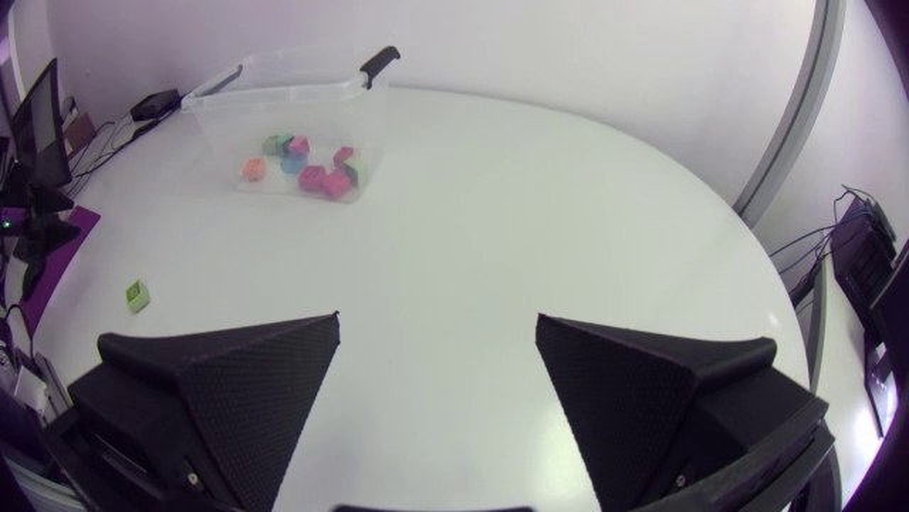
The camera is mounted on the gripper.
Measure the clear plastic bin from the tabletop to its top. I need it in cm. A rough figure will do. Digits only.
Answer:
18
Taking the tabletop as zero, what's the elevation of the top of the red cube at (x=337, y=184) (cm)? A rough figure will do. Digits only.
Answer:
5
